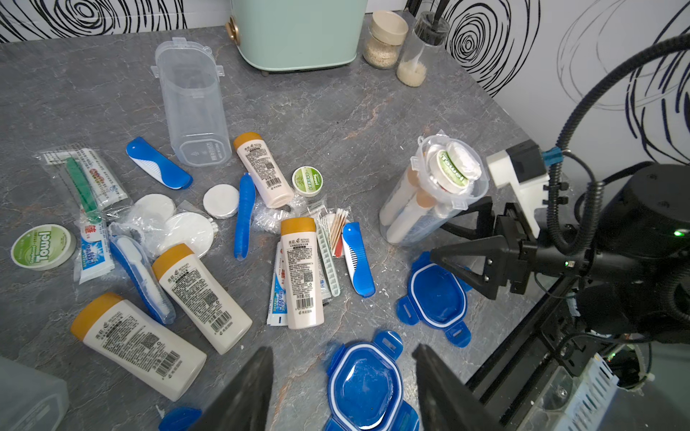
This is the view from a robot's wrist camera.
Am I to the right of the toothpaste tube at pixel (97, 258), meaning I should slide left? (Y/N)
Y
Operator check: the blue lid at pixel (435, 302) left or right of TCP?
I'm going with right.
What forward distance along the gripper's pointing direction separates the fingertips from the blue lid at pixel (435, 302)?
About 18.2 cm.
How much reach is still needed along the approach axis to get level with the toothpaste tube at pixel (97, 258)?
Something like 13.9 cm.
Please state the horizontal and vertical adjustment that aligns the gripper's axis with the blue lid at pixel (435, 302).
Move 12.6 cm to the right and 15.7 cm down.
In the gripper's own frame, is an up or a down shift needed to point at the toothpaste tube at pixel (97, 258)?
You'd move down.
